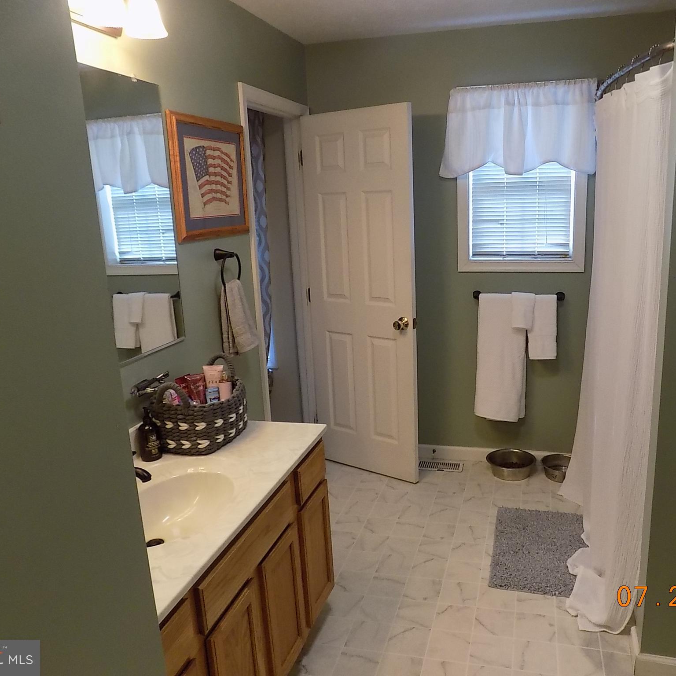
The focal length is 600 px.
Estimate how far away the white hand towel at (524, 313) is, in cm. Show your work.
Edge pixels: (523, 292), (523, 329)
True span ≈ 20.1 cm
Apparent span = 329 - 292 = 37 px
Depth = focal length * true span / apparent span = 600 * 20.1 / 37 = 325.9 cm
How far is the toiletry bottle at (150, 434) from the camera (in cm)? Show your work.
Edge pixels: (144, 408), (153, 461)
True span ≈ 17.2 cm
Apparent span = sqrt((153 - 144)^2 + (461 - 408)^2) = 54 px
Depth = focal length * true span / apparent span = 600 * 17.2 / 54 = 191.1 cm
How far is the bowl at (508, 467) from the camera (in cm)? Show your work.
Edge pixels: (486, 460), (536, 460)
True span ≈ 29.1 cm
Apparent span = 536 - 486 = 50 px
Depth = focal length * true span / apparent span = 600 * 29.1 / 50 = 349.2 cm
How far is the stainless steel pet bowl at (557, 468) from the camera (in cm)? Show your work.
Edge pixels: (540, 460), (570, 460)
True span ≈ 17.1 cm
Apparent span = 570 - 540 = 30 px
Depth = focal length * true span / apparent span = 600 * 17.1 / 30 = 342.0 cm
